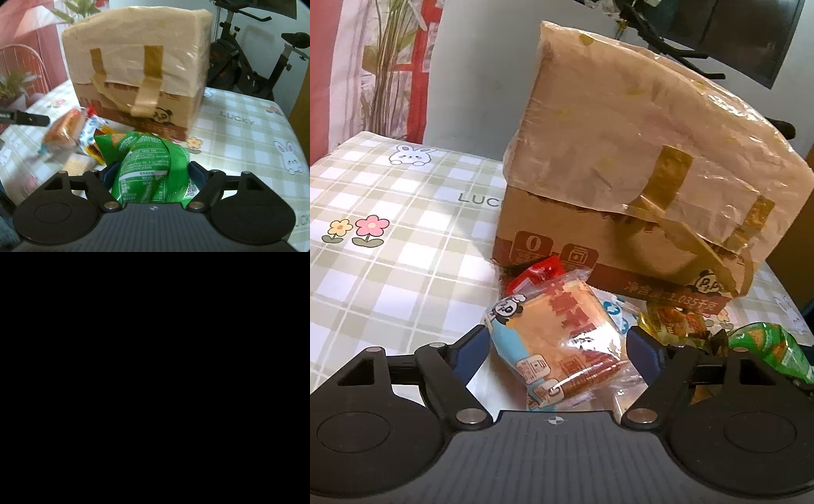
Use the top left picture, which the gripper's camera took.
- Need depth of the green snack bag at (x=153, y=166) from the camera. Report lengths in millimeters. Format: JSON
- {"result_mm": 108}
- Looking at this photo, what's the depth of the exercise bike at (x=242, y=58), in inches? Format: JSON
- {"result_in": 35.2}
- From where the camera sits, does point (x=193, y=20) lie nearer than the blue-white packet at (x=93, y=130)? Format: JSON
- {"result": true}
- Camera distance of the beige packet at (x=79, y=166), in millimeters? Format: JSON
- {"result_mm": 217}
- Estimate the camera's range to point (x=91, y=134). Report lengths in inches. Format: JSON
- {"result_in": 9.8}
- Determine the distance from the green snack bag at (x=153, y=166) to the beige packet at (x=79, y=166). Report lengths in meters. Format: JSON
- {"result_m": 0.170}
